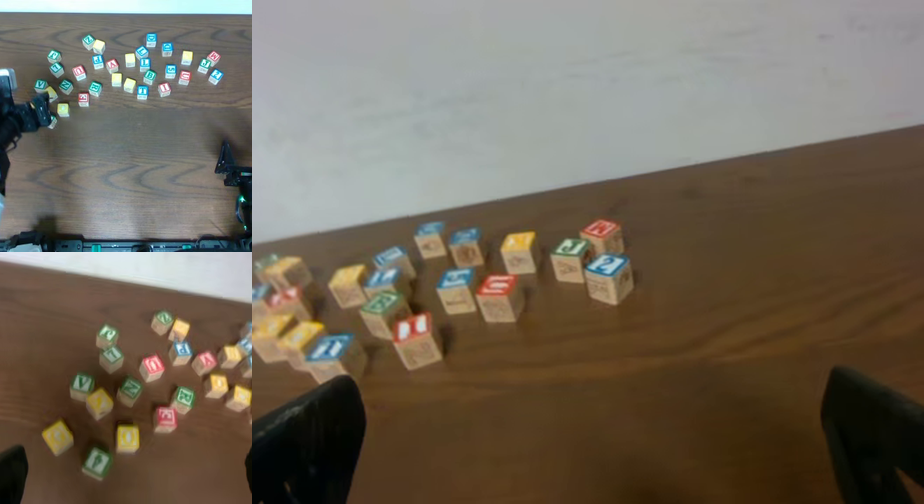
In camera coordinates, pixel (8, 276) has a depth of 47.3 centimeters.
Checking pixel (8, 338) against the green cube near (97, 461), the one with less depth is the green cube near (97, 461).
Seen from the camera, pixel (86, 355) lies at a depth of 40.8 centimeters.
From the viewpoint of this photo, pixel (128, 423) is 35.9 centimeters away.
Of the two, pixel (211, 327) and pixel (115, 409), the farther is pixel (211, 327).
Pixel (14, 395) appears at a camera distance of 35.4 centimeters.
